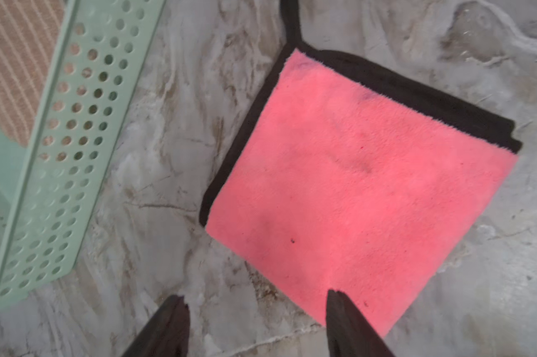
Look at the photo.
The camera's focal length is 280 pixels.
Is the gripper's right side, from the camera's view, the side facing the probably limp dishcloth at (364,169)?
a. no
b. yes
b
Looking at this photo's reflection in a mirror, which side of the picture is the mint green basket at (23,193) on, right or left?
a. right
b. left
a
